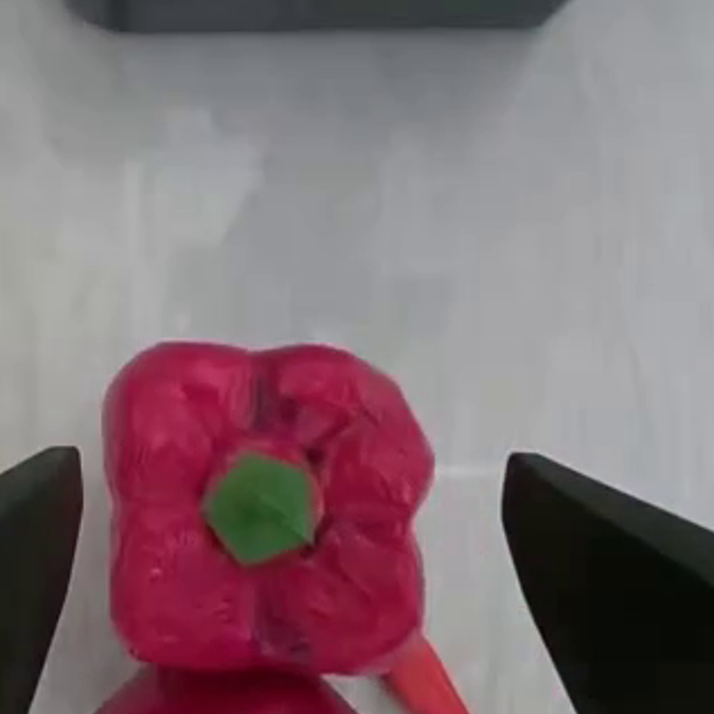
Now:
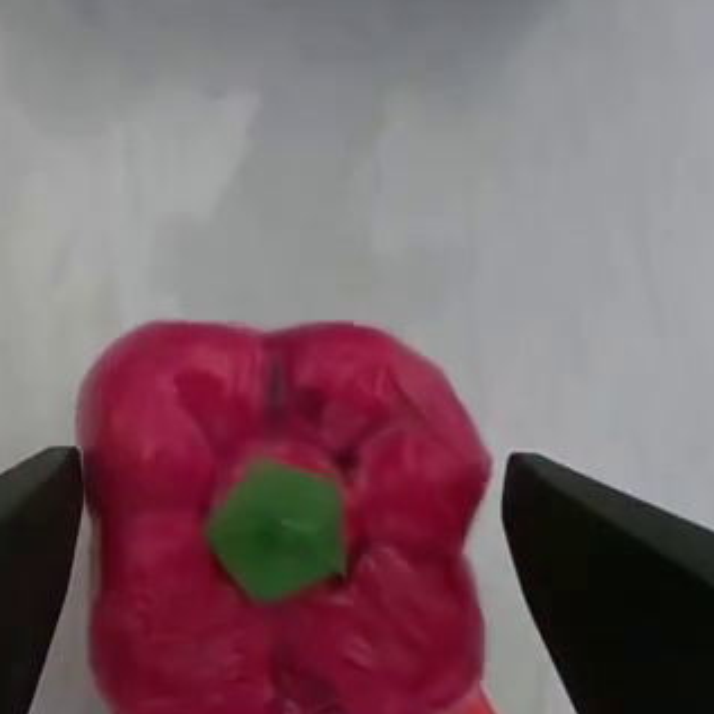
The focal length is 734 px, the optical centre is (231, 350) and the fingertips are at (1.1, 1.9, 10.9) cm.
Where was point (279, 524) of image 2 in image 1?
[260, 504]
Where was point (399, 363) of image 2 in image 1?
[361, 379]
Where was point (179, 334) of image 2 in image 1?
[184, 352]
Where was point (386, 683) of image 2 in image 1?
[342, 628]
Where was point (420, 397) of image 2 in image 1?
[375, 406]
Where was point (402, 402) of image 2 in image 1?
[360, 409]
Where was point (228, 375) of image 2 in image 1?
[223, 385]
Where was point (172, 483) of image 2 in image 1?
[176, 469]
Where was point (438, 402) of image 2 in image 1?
[390, 410]
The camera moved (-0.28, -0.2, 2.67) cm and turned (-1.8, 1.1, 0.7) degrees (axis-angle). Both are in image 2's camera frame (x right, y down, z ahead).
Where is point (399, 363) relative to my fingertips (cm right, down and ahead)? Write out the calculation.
In image 1: (361, 379)
Lens distortion: small
Corrected for the turn = (361, 379) rotated by (1.8, -1.1, -0.7) degrees = (347, 354)
Disparity in x = 347 − 399 = -52 px
Pixels from centre = 347 − 231 = 116 px
Depth = (focal length × move right − pixels from centre × move ahead) / disparity = (734 × (-0.28) − 116 × 2.67) / (-52) = (-205.52 − 309.72) / (-52) = -515.24 / (-52) = 9.9 cm
Right of the camera = (x − centre x) × depth / focal length = (399 − 231) × 9.9 / 734 = 2.3 cm
Down from the camera = (y − centre y) × depth / focal length = (363 − 350) × 9.9 / 734 = 0.2 cm
Offset = (right, down, depth) − fingertips = (2.3, 0.2, 9.9) − (1.1, 1.9, 10.9) = (1.2, -1.7, -1.0) cm
Would the fingertips close on that exact spot? no
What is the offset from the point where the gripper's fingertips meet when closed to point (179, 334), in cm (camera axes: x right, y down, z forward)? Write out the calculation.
In image 1: (184, 352)
Lens distortion: small
Corrected for the turn = (184, 352) rotated by (1.8, -1.1, -0.7) degrees = (170, 330)
Disparity in x = 170 − 179 = -9 px, too small to triangulate
Depth ≈ 10.2 cm
Right of the camera = (x − centre x) × depth / focal length = (179 − 231) × 10.2 / 734 = -0.7 cm
Down from the camera = (y − centre y) × depth / focal length = (334 − 350) × 10.2 / 734 = -0.2 cm
Offset = (right, down, depth) − fingertips = (-0.7, -0.2, 10.2) − (1.1, 1.9, 10.9) = (-1.8, -2.1, -0.7) cm
Would the fingertips close on that exact spot? no
